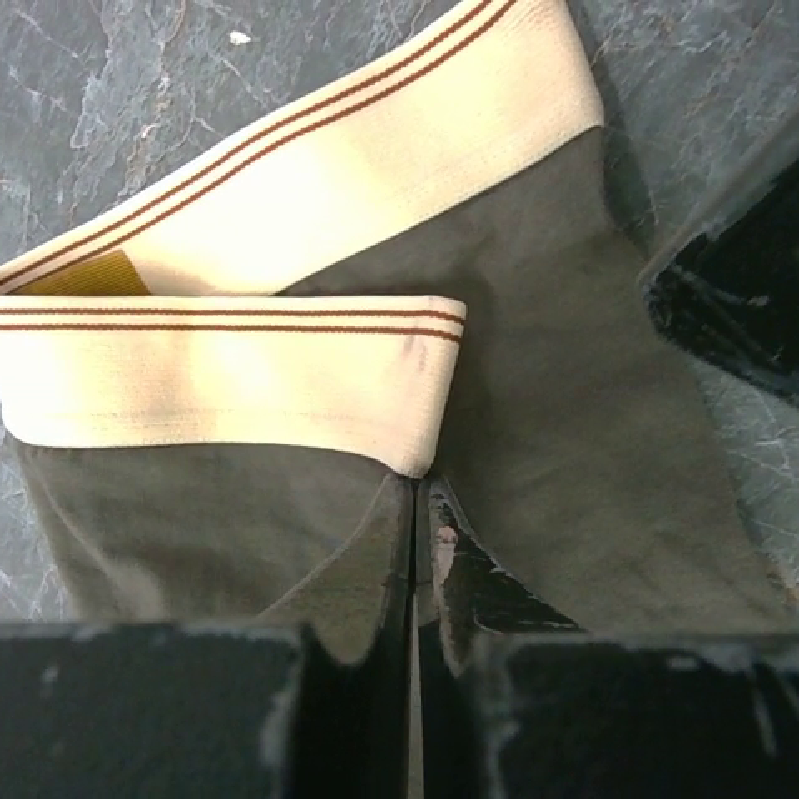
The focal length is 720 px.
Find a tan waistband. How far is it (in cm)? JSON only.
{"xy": [192, 365], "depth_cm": 16.4}
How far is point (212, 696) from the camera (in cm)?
3.2
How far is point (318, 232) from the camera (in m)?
0.157
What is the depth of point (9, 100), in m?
0.199
